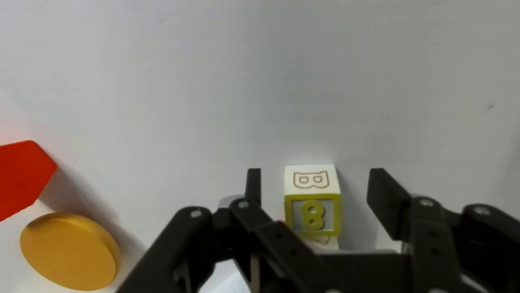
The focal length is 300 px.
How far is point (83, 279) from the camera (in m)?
0.227
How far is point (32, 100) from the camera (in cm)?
18.4
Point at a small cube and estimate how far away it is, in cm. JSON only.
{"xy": [313, 193], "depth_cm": 15.3}
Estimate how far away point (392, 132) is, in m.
0.165
